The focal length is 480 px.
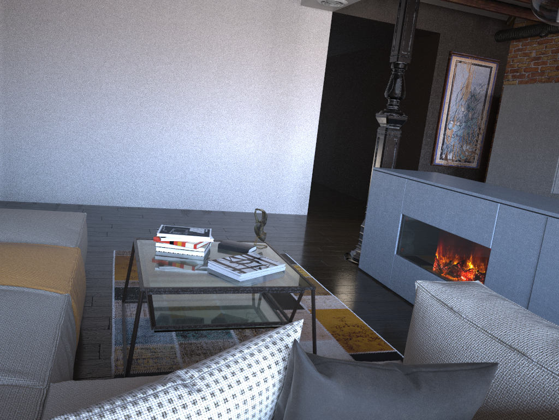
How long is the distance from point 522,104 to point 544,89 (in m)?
0.30

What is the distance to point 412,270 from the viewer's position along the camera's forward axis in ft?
10.7

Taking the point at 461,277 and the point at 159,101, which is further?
the point at 159,101

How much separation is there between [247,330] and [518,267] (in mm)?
1423

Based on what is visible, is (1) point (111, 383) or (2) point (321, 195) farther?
(2) point (321, 195)

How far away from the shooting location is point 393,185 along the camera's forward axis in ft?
11.6

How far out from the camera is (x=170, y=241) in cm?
242

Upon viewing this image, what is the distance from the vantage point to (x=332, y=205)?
23.1 feet

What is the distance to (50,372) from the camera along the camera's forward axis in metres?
1.36

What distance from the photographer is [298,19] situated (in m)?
5.52

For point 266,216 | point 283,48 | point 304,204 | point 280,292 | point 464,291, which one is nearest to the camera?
point 464,291

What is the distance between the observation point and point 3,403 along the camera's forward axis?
1.17 m

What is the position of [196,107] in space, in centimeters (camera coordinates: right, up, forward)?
(-92, 117, 537)

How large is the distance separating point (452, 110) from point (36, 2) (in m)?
4.96

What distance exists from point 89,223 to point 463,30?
508 centimetres

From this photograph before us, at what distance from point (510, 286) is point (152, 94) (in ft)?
13.4

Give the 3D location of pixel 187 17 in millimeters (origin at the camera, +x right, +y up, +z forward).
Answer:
(-977, 2072, 5142)

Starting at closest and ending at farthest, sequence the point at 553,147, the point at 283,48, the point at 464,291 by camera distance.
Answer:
the point at 464,291, the point at 553,147, the point at 283,48

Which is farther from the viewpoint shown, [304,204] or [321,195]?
[321,195]

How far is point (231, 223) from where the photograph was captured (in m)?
5.09

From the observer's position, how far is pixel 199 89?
17.5 feet

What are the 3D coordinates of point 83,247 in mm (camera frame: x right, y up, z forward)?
(-1154, -202, 2855)

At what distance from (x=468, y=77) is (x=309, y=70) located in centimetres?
220
